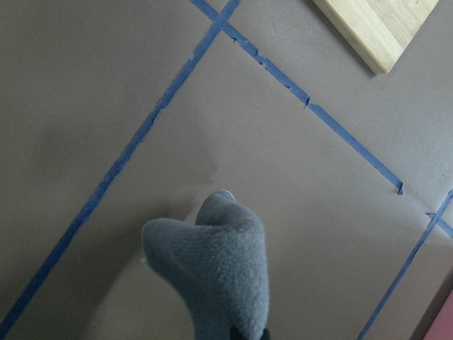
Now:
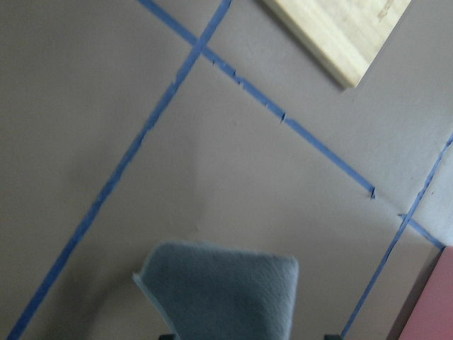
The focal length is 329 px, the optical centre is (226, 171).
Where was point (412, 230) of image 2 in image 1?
[440, 231]
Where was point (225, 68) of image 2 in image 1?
[247, 46]
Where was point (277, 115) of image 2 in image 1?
[300, 100]
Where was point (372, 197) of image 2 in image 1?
[399, 193]
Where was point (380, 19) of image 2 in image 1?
[417, 1]
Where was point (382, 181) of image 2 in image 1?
[411, 176]
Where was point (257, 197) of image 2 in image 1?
[275, 186]
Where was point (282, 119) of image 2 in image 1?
[306, 104]
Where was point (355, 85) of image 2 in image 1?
[387, 71]
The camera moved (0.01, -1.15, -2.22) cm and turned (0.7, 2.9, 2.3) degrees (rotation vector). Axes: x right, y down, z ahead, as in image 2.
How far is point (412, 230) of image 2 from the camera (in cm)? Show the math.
Same point in image 1: (440, 231)
Lens distortion: small
Corrected for the turn = (440, 231) rotated by (-0.7, -2.9, -2.3) degrees = (420, 225)
Disparity in x = 420 - 412 = 8 px, too small to triangulate
Depth by eye: about 51.4 cm
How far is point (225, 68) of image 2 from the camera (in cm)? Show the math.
Same point in image 1: (247, 46)
Lens distortion: small
Corrected for the turn = (247, 46) rotated by (-0.7, -2.9, -2.3) degrees = (225, 50)
Disparity in y = 50 - 68 = -18 px
Pixels from centre = 50 - 171 = -121 px
Depth = (focal length * move down - pixels from centre * move ahead) / disparity = (329 * (-1.15) - (-121) * (-2.22)) / (-18) = (-378.35 - 268.62) / (-18) = -646.97 / (-18) = 35.9 cm
